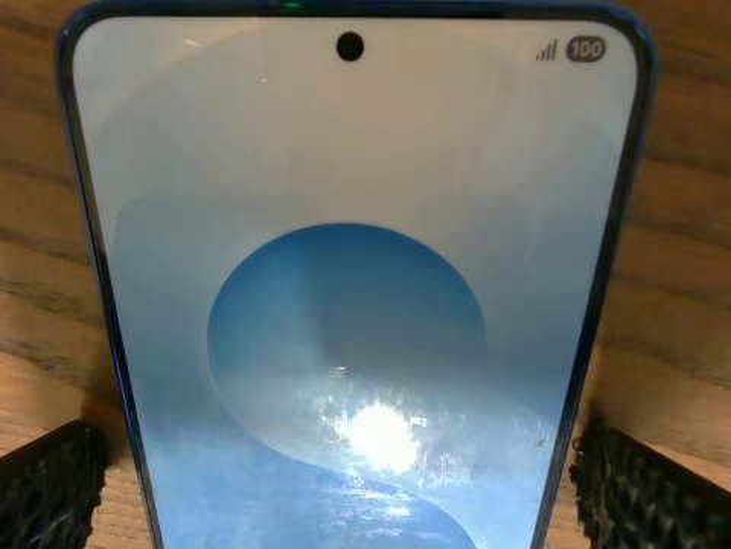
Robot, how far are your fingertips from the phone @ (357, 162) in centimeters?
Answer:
Estimated at 6 cm.
